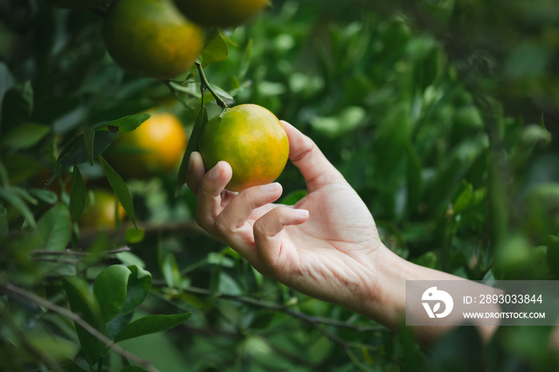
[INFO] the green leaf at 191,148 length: 6.6 cm
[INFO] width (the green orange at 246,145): 6.3 cm
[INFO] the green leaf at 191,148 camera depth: 53.3 cm
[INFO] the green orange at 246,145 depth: 52.0 cm
